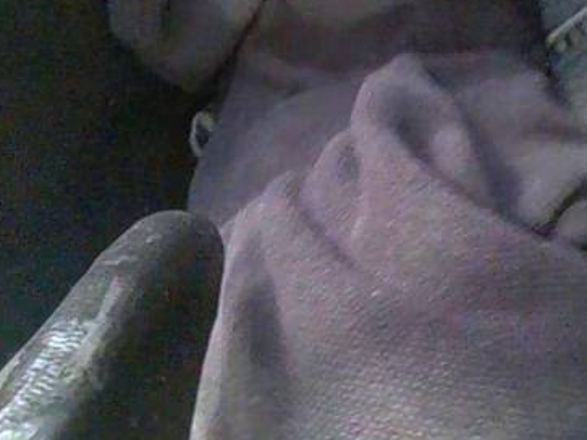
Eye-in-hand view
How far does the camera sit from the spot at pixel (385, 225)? ~9.8 centimeters
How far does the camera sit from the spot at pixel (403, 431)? ~8.4 centimeters
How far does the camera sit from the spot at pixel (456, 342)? ~8.1 centimeters
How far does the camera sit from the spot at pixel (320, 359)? ~9.5 centimeters
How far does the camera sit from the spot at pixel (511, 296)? ~8.2 centimeters
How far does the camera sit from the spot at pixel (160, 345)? ~8.0 centimeters
